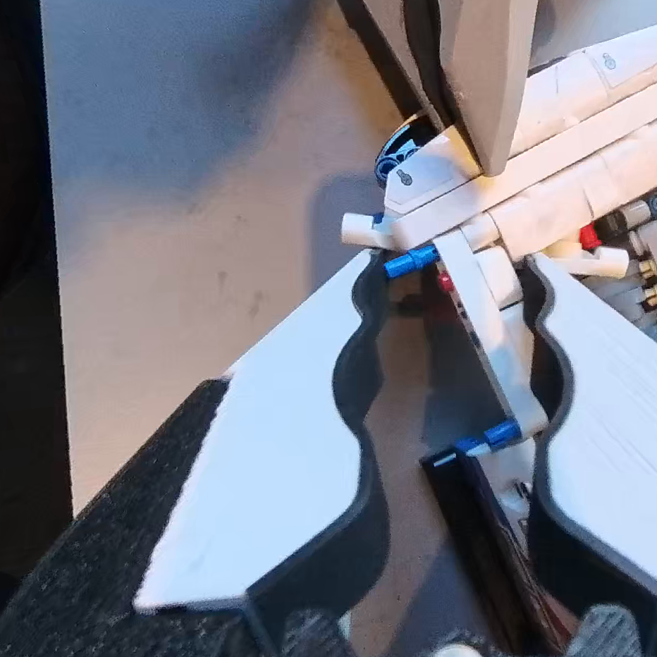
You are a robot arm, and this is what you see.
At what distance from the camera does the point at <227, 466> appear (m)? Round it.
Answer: 0.08 metres.
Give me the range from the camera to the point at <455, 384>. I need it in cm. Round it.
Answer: 18 centimetres.
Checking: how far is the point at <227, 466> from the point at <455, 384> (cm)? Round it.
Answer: 11 centimetres.
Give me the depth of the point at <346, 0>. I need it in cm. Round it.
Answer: 20 centimetres.
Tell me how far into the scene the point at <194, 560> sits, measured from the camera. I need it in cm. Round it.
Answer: 7 centimetres.
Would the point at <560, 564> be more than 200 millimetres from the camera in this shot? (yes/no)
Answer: No.
